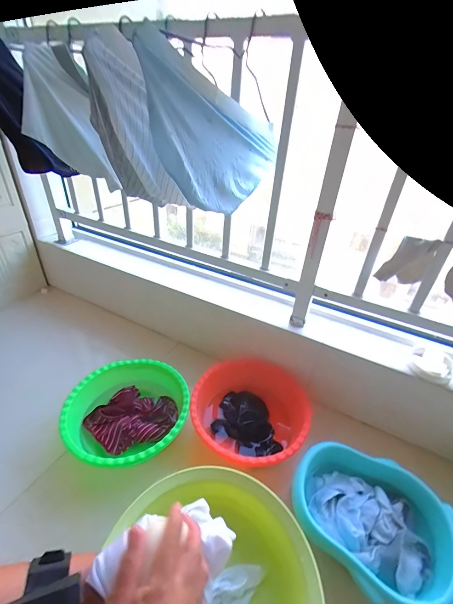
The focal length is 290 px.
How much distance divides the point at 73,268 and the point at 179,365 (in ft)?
2.12

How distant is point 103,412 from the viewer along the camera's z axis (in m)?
0.78

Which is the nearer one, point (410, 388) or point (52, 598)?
point (52, 598)

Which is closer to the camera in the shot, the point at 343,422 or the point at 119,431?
the point at 119,431

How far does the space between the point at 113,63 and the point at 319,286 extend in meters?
0.62

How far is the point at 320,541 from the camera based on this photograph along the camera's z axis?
1.800 feet

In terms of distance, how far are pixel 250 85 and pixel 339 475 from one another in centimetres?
89.5

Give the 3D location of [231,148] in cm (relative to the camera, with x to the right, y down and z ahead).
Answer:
(1.1, -33.2, 62.5)

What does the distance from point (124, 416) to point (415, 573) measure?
69.3 centimetres

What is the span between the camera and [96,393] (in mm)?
804

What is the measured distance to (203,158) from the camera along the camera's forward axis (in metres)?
0.59

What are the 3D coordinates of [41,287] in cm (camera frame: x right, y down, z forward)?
(-84.2, -6.6, 131.9)

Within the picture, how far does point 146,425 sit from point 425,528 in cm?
65.3

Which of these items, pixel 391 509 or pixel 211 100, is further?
pixel 391 509

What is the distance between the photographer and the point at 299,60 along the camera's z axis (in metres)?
0.56

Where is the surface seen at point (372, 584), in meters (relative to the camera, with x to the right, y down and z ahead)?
(0.243, 0.469, 0.481)

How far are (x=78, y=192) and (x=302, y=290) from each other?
937 mm

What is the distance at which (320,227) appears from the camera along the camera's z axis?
2.207 ft

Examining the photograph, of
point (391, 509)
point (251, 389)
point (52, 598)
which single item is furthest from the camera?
point (251, 389)

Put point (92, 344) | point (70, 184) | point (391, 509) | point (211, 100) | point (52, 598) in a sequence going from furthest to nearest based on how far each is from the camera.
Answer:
point (92, 344), point (70, 184), point (391, 509), point (211, 100), point (52, 598)

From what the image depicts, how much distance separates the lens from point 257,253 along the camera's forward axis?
0.87 metres

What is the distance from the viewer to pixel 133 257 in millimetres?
1124

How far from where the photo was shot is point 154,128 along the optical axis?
50.1 centimetres
